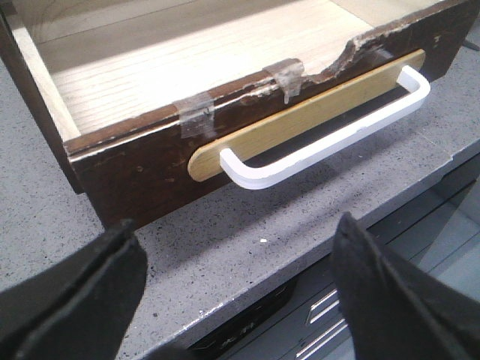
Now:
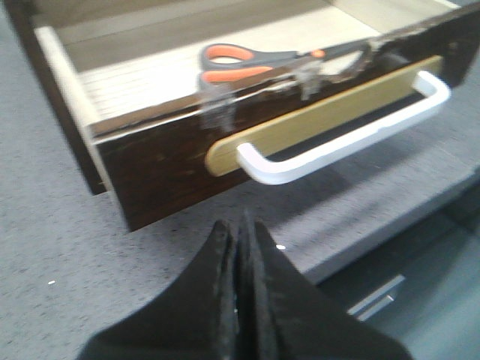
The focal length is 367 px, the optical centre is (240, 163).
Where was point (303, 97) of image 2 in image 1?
[285, 100]
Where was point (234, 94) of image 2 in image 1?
[214, 102]
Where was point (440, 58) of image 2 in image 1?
[423, 52]
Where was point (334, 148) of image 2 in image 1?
[317, 151]
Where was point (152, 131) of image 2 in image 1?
[130, 145]
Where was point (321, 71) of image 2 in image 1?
[303, 73]
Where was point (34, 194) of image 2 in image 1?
[17, 195]
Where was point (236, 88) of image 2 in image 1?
[217, 95]
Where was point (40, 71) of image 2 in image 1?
[14, 73]
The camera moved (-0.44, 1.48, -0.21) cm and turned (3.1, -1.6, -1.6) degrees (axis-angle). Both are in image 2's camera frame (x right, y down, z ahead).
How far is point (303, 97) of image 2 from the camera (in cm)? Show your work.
Match in image 1: (285, 100)
Lens distortion: small
Corrected for the turn = (285, 100) rotated by (-3.1, 1.6, 1.6) degrees = (297, 121)
Shift in y = 121 − 97 = 24 px
Pixels from centre = 121 − 163 = -42 px
Depth = (focal length × move down − pixels from centre × move ahead) / shift = (367 × 1.48 − (-42) × (-0.21)) / 24 = (543.16 − 8.82) / 24 = 534.34 / 24 = 22.3 cm
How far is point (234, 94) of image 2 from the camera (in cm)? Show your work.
Match in image 1: (214, 102)
Lens distortion: small
Corrected for the turn = (214, 102) rotated by (-3.1, 1.6, 1.6) degrees = (226, 122)
Shift in y = 122 − 94 = 28 px
Pixels from centre = 122 − 163 = -41 px
Depth = (focal length × move down − pixels from centre × move ahead) / shift = (367 × 1.48 − (-41) × (-0.21)) / 28 = (543.16 − 8.61) / 28 = 534.55 / 28 = 19.1 cm
